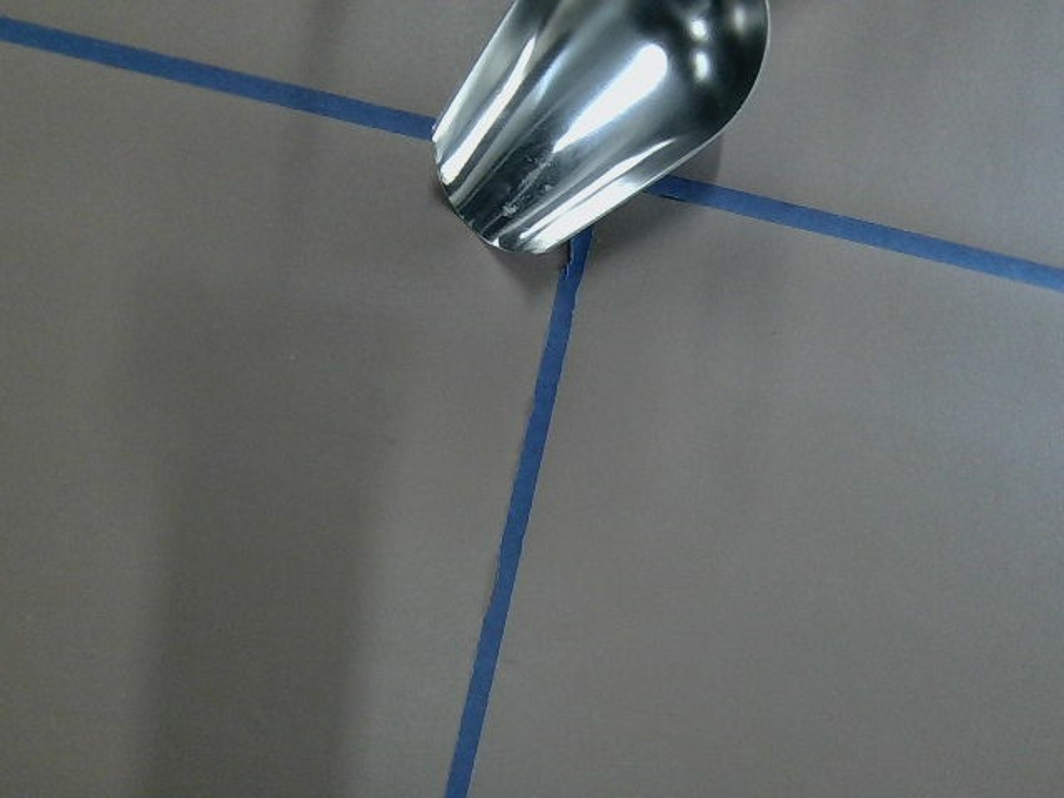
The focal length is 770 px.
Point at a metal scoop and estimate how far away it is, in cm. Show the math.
Position in the image: (589, 98)
Edge pixels: (436, 126), (724, 126)
Size in the image = 724 - 436 = 288 px
Physical size: about 11.9 cm
Distance = focal length * physical size / size in the image = 770 * 11.9 / 288 = 31.8 cm
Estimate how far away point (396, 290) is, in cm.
34.1
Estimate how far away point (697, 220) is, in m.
0.35
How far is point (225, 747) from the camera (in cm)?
34.9
